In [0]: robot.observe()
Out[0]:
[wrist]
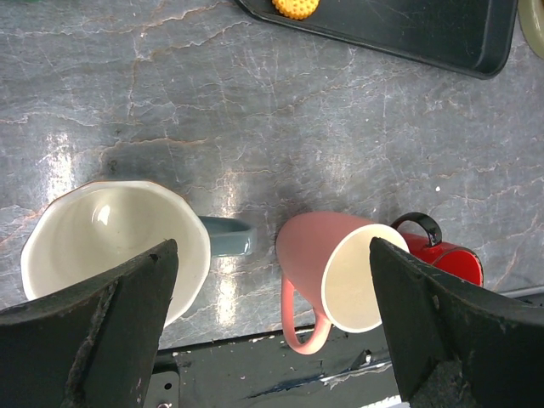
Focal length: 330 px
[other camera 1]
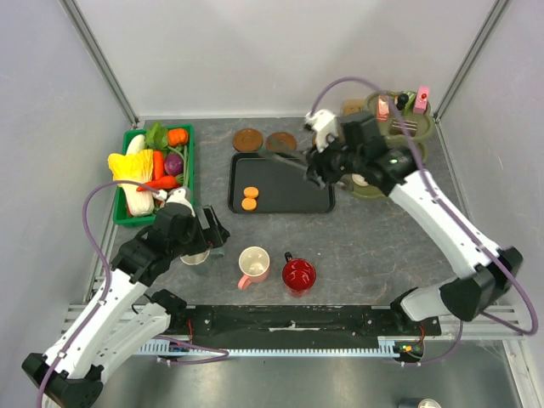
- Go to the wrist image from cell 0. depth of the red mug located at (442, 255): 30 cm
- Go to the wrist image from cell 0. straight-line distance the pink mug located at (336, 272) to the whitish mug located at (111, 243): 18 cm
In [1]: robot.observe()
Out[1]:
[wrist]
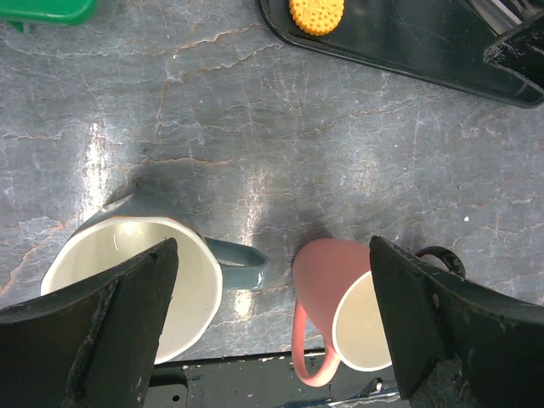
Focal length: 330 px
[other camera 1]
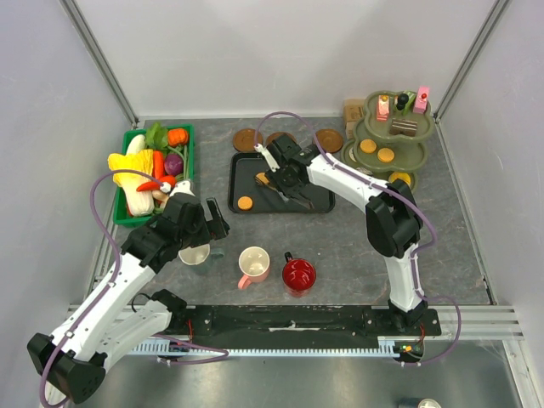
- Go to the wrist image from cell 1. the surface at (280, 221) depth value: 31 cm
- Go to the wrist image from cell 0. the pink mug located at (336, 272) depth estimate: 29 cm
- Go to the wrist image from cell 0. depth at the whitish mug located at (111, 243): 26 cm
